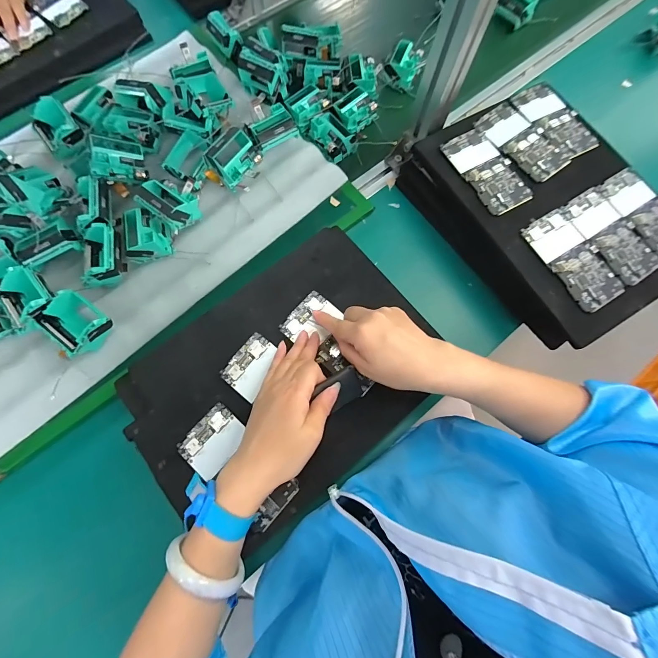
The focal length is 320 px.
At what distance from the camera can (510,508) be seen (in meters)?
0.24

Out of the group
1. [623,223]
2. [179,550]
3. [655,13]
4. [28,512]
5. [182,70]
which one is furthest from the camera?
[655,13]

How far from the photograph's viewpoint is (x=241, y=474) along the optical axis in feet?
0.88

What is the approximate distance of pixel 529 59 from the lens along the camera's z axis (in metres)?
0.58

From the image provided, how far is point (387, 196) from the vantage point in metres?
0.50

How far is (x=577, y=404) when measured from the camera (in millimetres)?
323

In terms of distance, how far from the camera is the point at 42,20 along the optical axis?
51.2 centimetres

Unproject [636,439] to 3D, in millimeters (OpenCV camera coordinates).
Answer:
(250, 90, 264)

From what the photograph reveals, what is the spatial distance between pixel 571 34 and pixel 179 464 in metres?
0.96

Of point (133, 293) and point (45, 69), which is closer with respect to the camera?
point (133, 293)

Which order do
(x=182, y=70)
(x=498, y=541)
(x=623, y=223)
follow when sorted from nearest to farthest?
(x=498, y=541) → (x=623, y=223) → (x=182, y=70)

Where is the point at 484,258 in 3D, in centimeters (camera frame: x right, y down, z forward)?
(21.3, -9.7, 43.9)

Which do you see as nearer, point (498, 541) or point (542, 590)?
point (542, 590)

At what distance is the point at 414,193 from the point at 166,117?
14.98 inches

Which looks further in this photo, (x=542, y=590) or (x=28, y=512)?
(x=28, y=512)

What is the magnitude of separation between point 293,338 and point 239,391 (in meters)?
0.09

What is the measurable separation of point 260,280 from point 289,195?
6.27 inches

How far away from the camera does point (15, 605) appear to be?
0.36m

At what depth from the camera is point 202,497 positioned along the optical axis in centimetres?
27.0

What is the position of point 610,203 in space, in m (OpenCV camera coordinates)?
(0.370, -0.165, 0.422)

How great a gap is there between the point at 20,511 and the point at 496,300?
667 mm

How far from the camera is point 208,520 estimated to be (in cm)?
26.2

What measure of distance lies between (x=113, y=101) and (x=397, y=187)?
44.0cm
